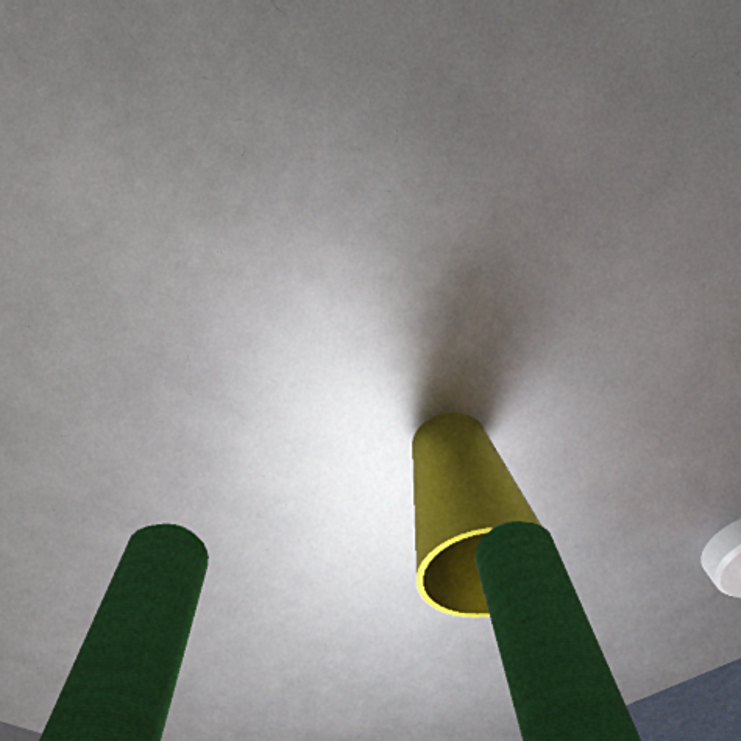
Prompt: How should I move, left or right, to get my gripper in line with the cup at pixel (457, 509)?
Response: Right

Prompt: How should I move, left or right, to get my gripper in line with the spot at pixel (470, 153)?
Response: Right

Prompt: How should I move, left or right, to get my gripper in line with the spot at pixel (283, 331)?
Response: Left

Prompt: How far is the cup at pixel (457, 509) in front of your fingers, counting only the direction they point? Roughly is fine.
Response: Approximately 11 cm

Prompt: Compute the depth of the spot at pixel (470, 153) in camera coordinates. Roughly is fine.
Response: Approximately 24 cm

